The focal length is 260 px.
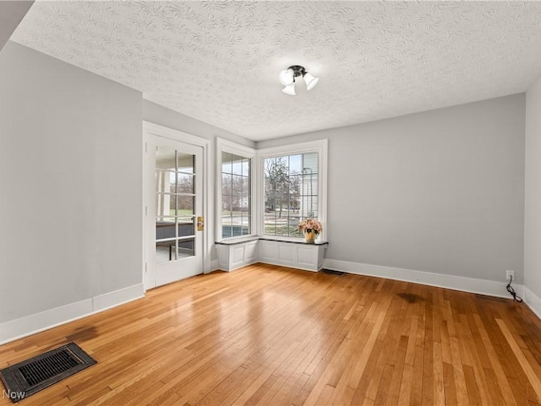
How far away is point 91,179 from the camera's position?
285cm

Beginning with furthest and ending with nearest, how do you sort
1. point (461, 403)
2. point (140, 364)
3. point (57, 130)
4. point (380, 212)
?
point (380, 212), point (57, 130), point (140, 364), point (461, 403)

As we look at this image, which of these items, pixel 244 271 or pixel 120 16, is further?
pixel 244 271

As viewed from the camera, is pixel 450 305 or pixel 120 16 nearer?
pixel 120 16

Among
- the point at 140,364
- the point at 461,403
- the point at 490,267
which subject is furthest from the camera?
the point at 490,267

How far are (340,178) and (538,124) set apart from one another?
2548mm

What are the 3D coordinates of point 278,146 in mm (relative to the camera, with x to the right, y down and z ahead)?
(165, -1161, 5330)

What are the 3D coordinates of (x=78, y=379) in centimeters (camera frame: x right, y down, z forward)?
(-131, 121, 180)

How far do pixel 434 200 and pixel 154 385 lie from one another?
13.1 ft

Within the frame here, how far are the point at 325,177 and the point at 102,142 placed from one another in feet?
11.3

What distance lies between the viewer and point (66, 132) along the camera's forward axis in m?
2.66

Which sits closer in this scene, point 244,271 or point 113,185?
point 113,185

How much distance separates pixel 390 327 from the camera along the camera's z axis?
2508mm

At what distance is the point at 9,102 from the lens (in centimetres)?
233

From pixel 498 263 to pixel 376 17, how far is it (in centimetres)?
343

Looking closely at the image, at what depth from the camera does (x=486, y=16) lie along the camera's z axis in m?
1.90

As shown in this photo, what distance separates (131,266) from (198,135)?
2253 millimetres

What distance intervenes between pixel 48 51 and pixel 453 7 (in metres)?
3.48

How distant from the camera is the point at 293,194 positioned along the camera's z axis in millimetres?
5205

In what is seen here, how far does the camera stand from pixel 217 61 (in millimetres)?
2569

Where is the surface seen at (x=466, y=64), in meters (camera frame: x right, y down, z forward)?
(1.98, -1.40, 2.55)

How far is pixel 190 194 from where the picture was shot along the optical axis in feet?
13.9

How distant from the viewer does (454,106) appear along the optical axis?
3.64 meters
